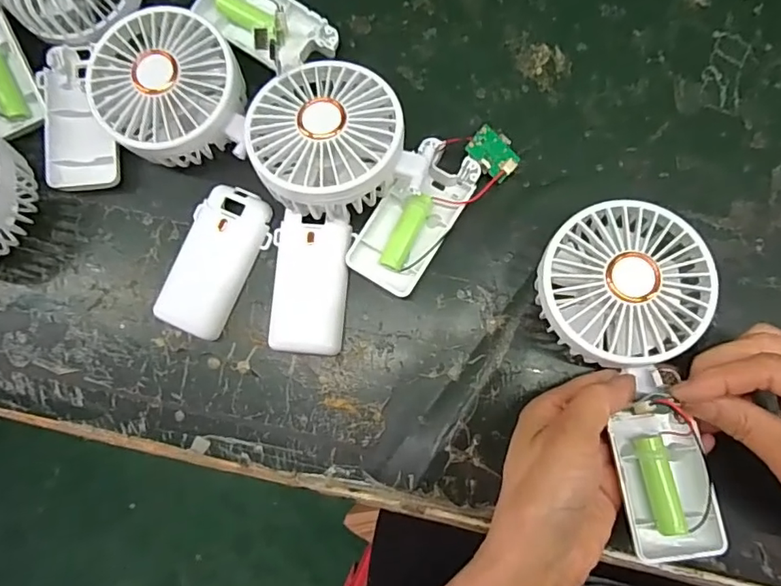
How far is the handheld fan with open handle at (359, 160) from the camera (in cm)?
30.5
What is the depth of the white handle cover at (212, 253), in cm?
32.4
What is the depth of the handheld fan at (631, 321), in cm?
27.1
